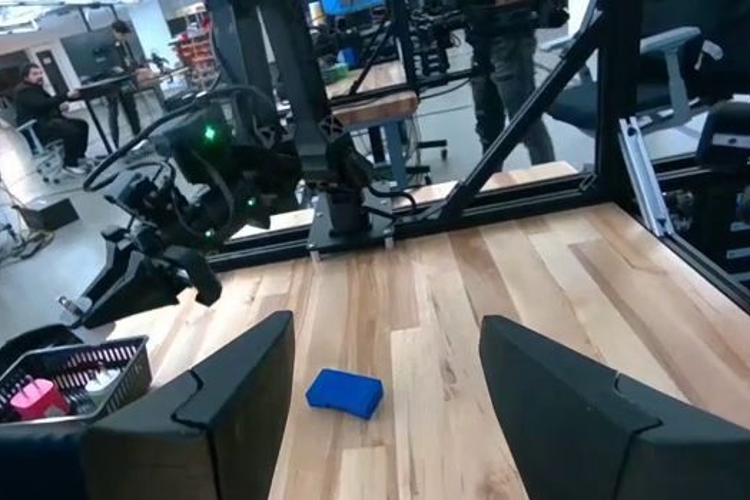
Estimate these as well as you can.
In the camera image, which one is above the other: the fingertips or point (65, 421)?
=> the fingertips
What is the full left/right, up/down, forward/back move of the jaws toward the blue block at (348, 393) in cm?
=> 1.2 to the left; 19.0 down; 24.5 forward
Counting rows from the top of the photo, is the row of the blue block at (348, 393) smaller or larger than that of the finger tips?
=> larger
